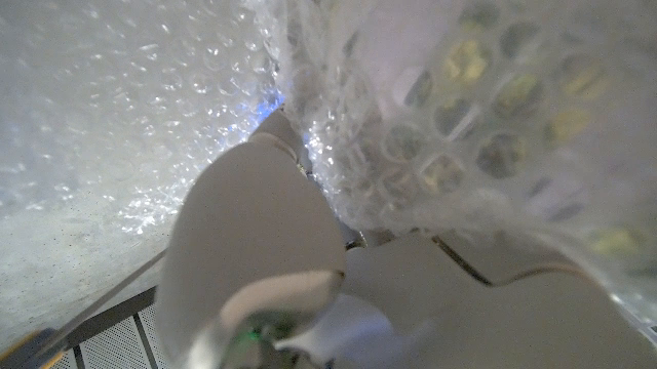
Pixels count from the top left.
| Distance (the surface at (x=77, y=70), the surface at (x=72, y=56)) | 26 mm. |
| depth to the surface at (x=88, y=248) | 812 mm. |
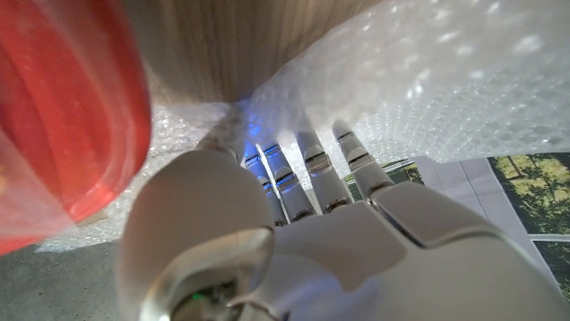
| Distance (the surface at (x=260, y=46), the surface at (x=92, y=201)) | 88 mm. |
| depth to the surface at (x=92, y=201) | 64 mm. |
